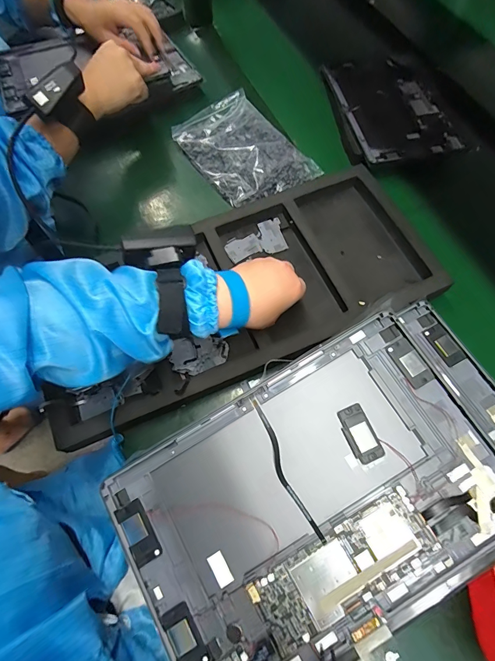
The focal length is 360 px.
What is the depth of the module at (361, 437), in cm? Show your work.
Opposite edges: (346, 407), (373, 461)
Real size ≈ 4.4 cm
Size in the image = √((373 - 346)² + (461 - 407)²) = 60 px
Depth = focal length × real size / size in the image = 360 × 4.4 / 60 = 26.4 cm
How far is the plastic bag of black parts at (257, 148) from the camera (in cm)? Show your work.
Opposite edges: (172, 127), (323, 173)
Real size ≈ 24.4 cm
Size in the image = √((323 - 172)² + (173 - 127)²) = 158 px
Depth = focal length × real size / size in the image = 360 × 24.4 / 158 = 55.6 cm
